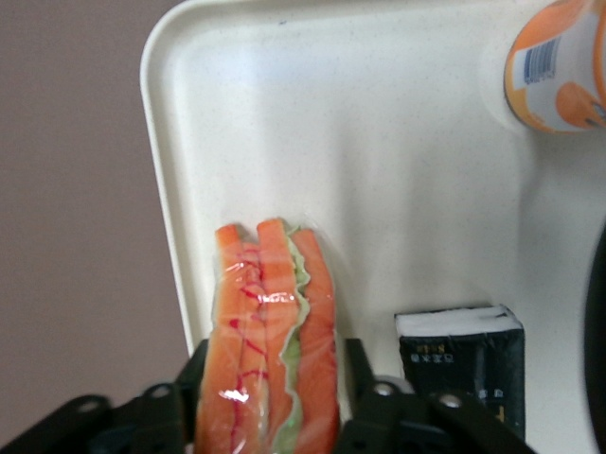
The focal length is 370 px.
sideways offset the sandwich seen at (273,341) vs gripper
A rough figure will do.

Left by 2 millimeters.

Say whether the orange-labelled cup seen at (559,66) is left of the gripper.
A. No B. Yes

A.

The small black carton seen at (461,363): left or right of the hand?
A. left B. right

B.

up or down in the cam view to aim at the orange-labelled cup seen at (559,66)
A. up B. down

A.

Using the camera on my hand, how far up or down is the small black carton seen at (461,363) from where I point? A rough figure will do.

Down by 6 millimeters.

Operator here: in the gripper camera, should I jog up or down to aim at the sandwich seen at (273,341)?
A. down B. up

B.

